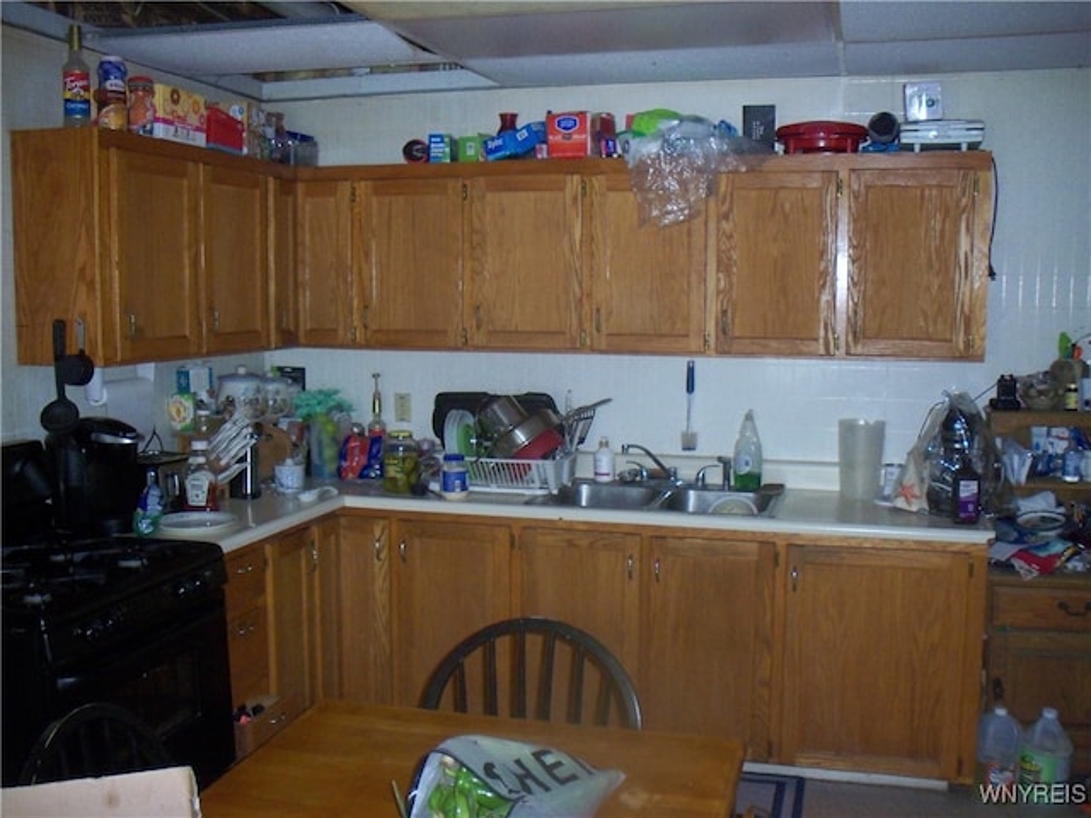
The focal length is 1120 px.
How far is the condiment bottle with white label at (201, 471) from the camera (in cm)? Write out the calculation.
Opposite edges: (197, 439), (202, 510)
True size ≈ 22.2 cm
Size in the image = √((202 − 197)² + (510 − 439)²) = 71 px
Distance = focal length × true size ÷ size in the image = 1120 × 22.2 ÷ 71 = 350.2 cm
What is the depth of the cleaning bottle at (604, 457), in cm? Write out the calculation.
Opposite edges: (604, 437), (604, 481)
True size ≈ 15.8 cm
Size in the image = 481 − 437 = 44 px
Distance = focal length × true size ÷ size in the image = 1120 × 15.8 ÷ 44 = 402.2 cm
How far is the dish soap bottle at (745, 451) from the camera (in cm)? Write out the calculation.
Opposite edges: (748, 409), (748, 491)
True size ≈ 29.2 cm
Size in the image = 491 − 409 = 82 px
Distance = focal length × true size ÷ size in the image = 1120 × 29.2 ÷ 82 = 398.8 cm
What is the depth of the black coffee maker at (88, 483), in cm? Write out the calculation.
Opposite edges: (93, 416), (93, 535)
True size ≈ 33.3 cm
Size in the image = 535 − 416 = 119 px
Distance = focal length × true size ÷ size in the image = 1120 × 33.3 ÷ 119 = 313.4 cm
